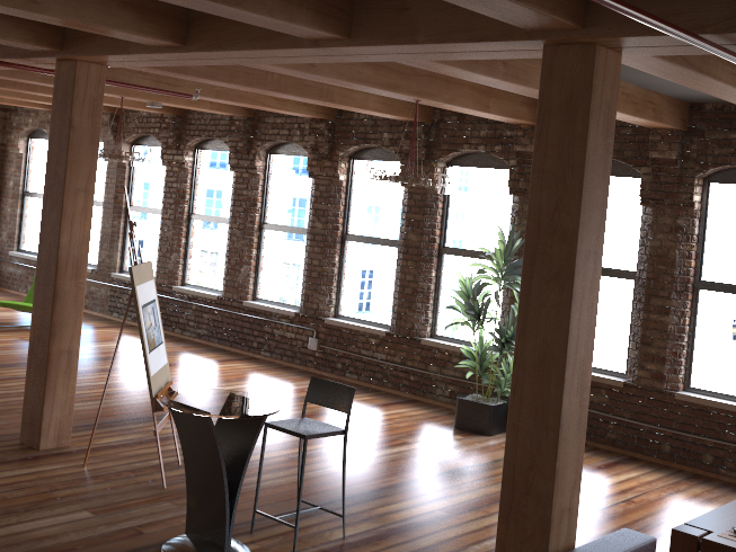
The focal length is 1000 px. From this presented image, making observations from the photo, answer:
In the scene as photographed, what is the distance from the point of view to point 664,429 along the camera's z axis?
9623 millimetres

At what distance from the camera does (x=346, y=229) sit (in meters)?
12.4

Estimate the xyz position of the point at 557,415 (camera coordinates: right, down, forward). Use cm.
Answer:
(92, 67, 499)

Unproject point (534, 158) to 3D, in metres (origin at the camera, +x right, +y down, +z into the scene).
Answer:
(0.84, -0.60, 5.05)

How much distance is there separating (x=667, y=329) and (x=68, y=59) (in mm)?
5951

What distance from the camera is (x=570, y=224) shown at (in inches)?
194

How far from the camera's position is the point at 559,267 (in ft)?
16.3

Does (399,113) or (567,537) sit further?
(399,113)

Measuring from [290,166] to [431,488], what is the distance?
6039mm

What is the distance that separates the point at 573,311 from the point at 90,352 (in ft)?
28.0

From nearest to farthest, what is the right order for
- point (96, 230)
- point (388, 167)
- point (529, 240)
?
point (529, 240) → point (388, 167) → point (96, 230)

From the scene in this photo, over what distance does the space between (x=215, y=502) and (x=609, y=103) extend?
322cm

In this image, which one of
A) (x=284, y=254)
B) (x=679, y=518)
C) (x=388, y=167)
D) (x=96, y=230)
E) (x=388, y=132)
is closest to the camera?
(x=679, y=518)

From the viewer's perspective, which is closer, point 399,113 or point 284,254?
point 399,113

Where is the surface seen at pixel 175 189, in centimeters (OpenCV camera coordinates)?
(-277, -123, 1416)

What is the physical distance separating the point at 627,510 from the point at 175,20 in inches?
198

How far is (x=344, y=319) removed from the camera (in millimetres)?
12352

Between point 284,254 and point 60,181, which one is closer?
point 60,181

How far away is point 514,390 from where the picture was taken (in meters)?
5.14

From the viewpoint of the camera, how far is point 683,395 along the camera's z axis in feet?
31.3

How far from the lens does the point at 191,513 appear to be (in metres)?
6.18

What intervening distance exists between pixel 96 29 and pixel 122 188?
360 inches

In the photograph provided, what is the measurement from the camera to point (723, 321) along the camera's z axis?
373 inches
